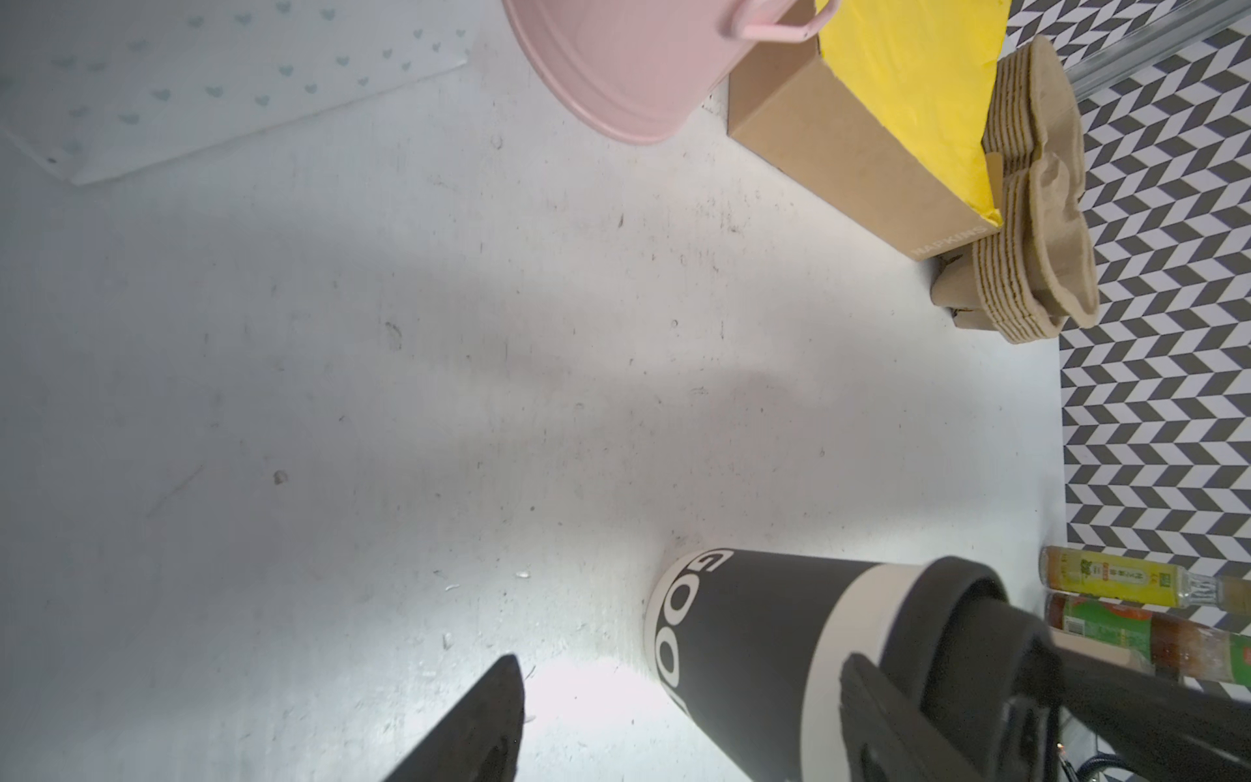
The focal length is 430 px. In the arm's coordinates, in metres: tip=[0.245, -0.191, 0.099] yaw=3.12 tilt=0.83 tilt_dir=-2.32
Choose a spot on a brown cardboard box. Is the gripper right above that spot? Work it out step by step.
Brown cardboard box: at (801, 120)
Spot straight below the gripper: (533, 598)
Offset right in the picture ≈ 0.120 m
Offset up in the picture ≈ 0.216 m
Picture right, in the arm's axes = (cos(yaw), sin(yaw)) = (cos(3.12), sin(3.12)) = (-1.000, 0.022)
Picture up, in the arm's axes = (-sin(yaw), cos(yaw)) = (-0.022, -1.000)
Move = offset right * picture right + offset up * picture up = 0.120 * (-1.000, 0.022) + 0.216 * (-0.022, -1.000) = (-0.125, -0.213) m
New position = tip + move = (0.245, -0.191) + (-0.125, -0.213) = (0.120, -0.404) m
Length of the move = sqrt((-0.125)^2 + (-0.213)^2) = 0.247 m
Lined up (within 0.02 m)? 0.247 >= 0.02, so no
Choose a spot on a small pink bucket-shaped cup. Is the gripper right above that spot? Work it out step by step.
Small pink bucket-shaped cup: at (632, 60)
Spot straight below the gripper: (533, 598)
Offset right in the picture ≈ 0.016 m
Offset up in the picture ≈ 0.182 m
Picture right, in the arm's axes = (cos(yaw), sin(yaw)) = (cos(3.12), sin(3.12)) = (-1.000, 0.022)
Picture up, in the arm's axes = (-sin(yaw), cos(yaw)) = (-0.022, -1.000)
Move = offset right * picture right + offset up * picture up = 0.016 * (-1.000, 0.022) + 0.182 * (-0.022, -1.000) = (-0.020, -0.182) m
New position = tip + move = (0.245, -0.191) + (-0.020, -0.182) = (0.225, -0.373) m
Length of the move = sqrt((-0.020)^2 + (-0.182)^2) = 0.183 m
Lined up (within 0.02 m)? 0.183 >= 0.02, so no
